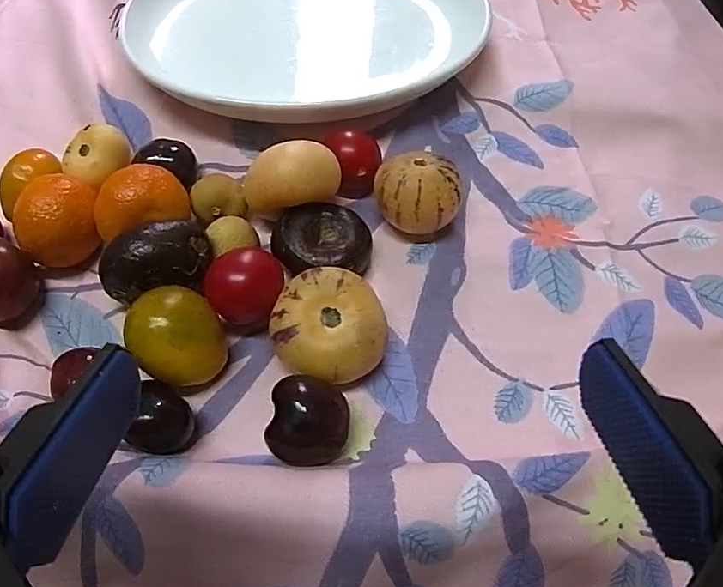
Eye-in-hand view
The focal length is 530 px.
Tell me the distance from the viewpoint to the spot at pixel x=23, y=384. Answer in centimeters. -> Close to 19.2 centimeters.
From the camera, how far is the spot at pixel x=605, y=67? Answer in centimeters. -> 31.9 centimeters or so.
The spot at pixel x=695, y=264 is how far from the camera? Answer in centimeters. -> Close to 23.6 centimeters.
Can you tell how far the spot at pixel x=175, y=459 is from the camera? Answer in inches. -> Around 7.1 inches.
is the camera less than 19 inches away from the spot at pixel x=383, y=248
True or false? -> True.
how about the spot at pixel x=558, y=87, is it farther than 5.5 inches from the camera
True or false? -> True.
